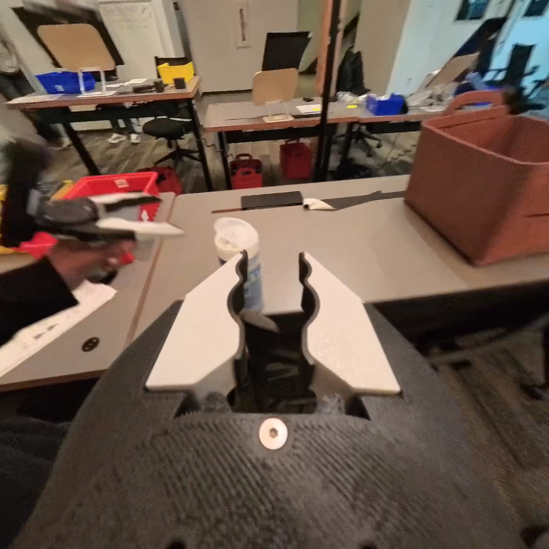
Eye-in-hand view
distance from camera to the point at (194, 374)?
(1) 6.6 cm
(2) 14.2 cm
(1) 6.6 cm

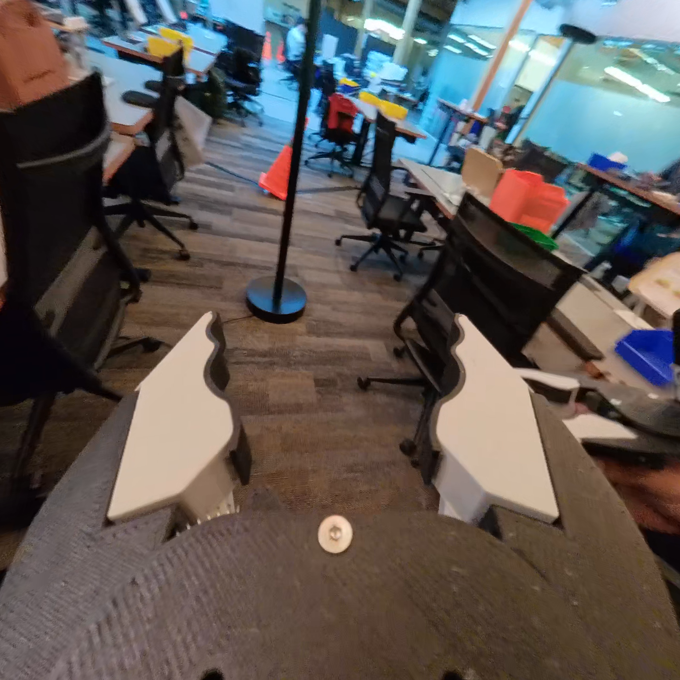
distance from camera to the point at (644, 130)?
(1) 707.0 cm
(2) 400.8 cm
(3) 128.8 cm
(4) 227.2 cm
(2) 400.8 cm

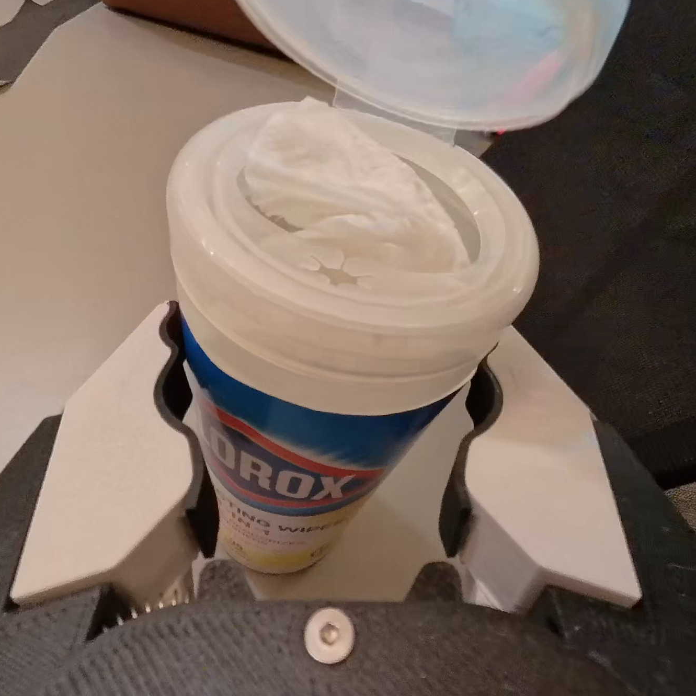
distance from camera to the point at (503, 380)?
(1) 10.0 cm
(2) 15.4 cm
(1) 10.0 cm

